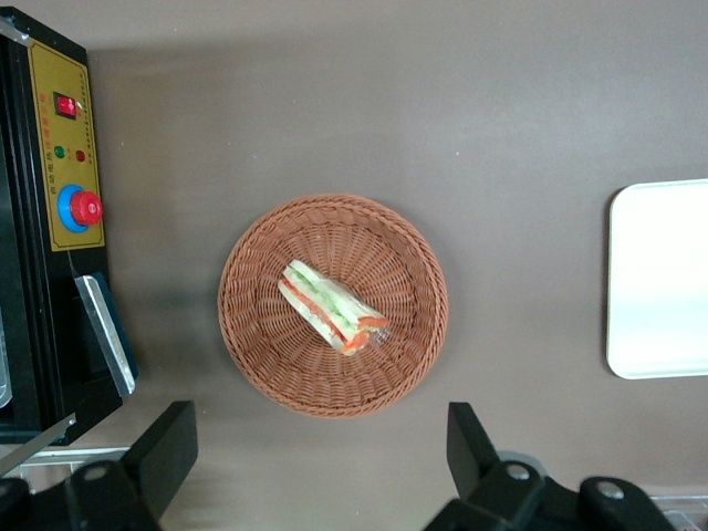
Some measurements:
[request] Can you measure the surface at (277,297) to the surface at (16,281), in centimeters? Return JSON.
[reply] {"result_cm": 29.0}
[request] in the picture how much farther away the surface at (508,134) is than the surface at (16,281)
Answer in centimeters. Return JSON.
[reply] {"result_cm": 9.1}
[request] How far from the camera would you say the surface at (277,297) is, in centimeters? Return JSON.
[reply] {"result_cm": 58.8}
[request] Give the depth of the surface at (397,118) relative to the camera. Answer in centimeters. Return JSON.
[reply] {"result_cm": 55.5}
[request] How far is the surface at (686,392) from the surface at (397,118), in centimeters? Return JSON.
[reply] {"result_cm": 55.2}
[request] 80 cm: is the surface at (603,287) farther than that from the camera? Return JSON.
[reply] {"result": false}
